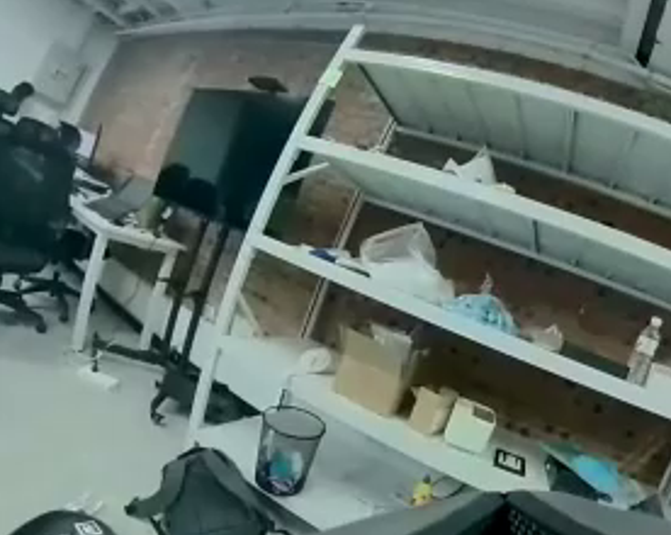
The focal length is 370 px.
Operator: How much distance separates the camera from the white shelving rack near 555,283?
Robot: ~1.39 m.
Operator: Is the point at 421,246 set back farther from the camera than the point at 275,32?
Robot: No.
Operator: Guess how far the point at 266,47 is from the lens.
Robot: ~2.68 m.
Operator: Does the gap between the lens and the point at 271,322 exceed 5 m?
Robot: No.
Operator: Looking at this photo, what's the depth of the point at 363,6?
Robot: ~2.14 m.
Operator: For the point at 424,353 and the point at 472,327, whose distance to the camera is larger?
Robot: The point at 424,353.
